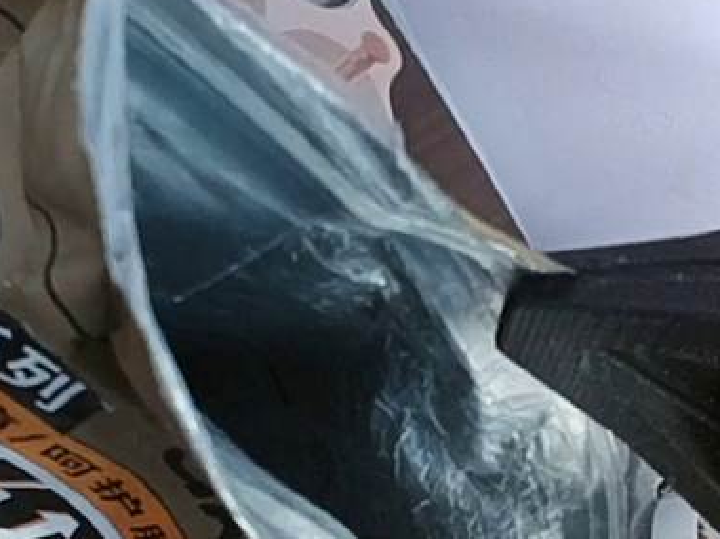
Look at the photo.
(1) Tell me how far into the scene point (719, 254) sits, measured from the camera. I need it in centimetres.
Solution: ~9.4 centimetres
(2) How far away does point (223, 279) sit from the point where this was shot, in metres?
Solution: ~0.112 metres
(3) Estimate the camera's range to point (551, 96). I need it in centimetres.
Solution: ~65.6 centimetres
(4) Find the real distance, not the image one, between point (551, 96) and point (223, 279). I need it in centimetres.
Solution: ~62.2 centimetres
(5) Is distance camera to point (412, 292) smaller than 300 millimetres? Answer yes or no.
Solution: Yes
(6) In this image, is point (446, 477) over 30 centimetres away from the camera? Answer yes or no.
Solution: No
